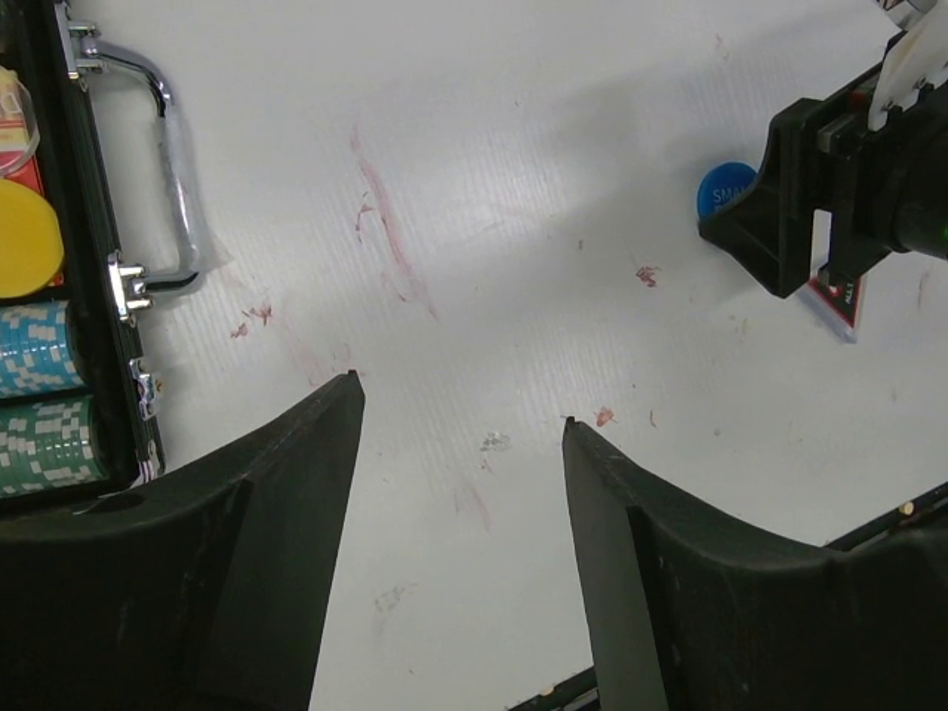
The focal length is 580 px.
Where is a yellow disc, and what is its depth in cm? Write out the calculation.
Pixel: (31, 240)
Edge pixels: (31, 190), (31, 292)
Apparent span = 292 - 190 = 102 px
True span: about 4.3 cm
Depth = focal length * true span / apparent span = 580 * 4.3 / 102 = 24.5 cm
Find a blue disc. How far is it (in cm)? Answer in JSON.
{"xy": [722, 185], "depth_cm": 36.5}
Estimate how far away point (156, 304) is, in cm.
29.1
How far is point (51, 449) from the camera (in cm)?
24.3
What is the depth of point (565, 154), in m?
0.34
